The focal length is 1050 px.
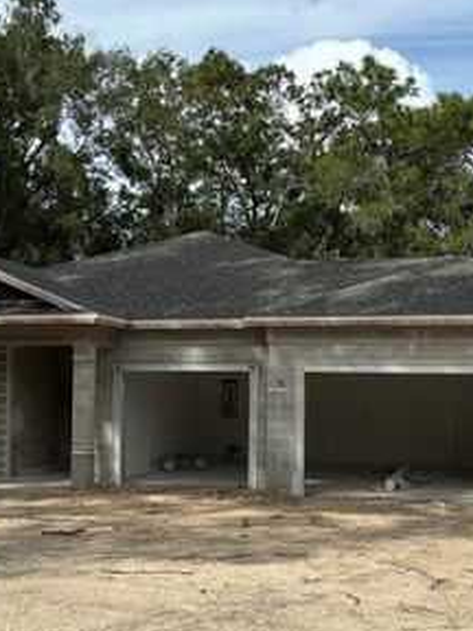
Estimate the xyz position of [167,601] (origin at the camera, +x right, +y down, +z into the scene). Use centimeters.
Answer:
(-56, 233, 841)

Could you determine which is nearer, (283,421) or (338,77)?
(283,421)

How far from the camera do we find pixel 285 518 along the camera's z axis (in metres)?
13.9

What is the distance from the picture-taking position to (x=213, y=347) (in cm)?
1709

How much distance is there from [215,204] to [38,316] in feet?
80.1

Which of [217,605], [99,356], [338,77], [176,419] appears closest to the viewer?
[217,605]

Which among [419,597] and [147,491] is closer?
[419,597]

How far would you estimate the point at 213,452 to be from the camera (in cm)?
2257

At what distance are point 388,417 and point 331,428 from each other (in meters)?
1.24

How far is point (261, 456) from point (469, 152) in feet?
80.7

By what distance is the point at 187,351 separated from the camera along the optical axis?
17175 mm

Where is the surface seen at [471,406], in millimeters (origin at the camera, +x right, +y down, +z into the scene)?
(4968, 1937, 22380)

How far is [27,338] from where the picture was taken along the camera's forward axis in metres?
17.2

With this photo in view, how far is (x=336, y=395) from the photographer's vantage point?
74.6 ft

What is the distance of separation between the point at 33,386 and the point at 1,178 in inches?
875

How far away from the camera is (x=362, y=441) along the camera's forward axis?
22677 mm

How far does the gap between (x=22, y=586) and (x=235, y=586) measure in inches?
73.0

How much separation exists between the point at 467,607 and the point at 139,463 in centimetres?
1089

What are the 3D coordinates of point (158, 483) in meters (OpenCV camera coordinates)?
(-1.32, 2.84, 17.59)

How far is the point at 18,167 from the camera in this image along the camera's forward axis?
39907 millimetres

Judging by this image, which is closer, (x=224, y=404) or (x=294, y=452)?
(x=294, y=452)

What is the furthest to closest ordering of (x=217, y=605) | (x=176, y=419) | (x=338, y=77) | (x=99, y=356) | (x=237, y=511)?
(x=338, y=77) → (x=176, y=419) → (x=99, y=356) → (x=237, y=511) → (x=217, y=605)

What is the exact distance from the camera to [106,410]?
1754cm
